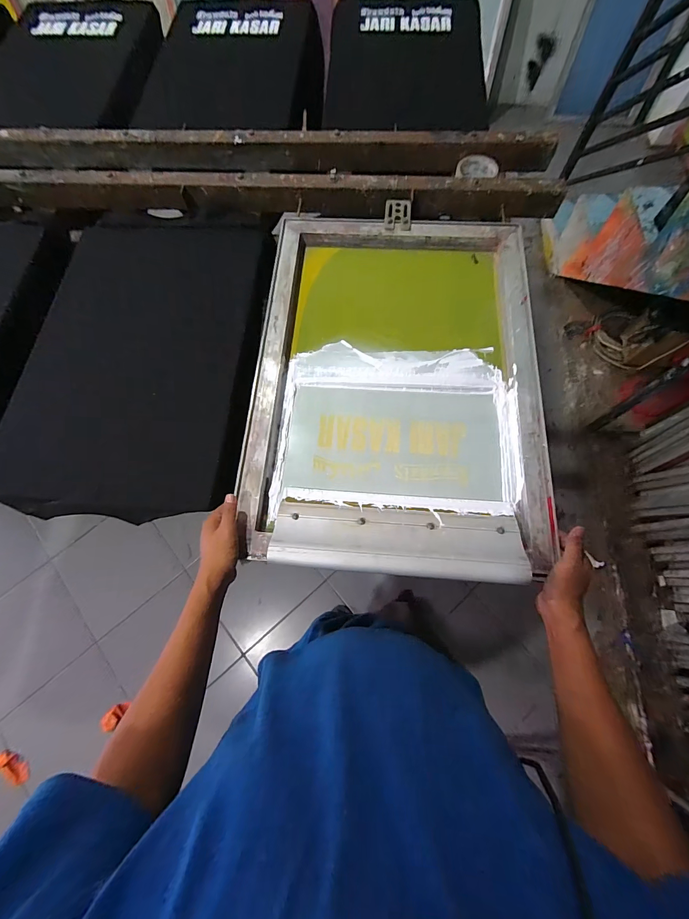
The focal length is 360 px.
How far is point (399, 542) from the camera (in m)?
0.494
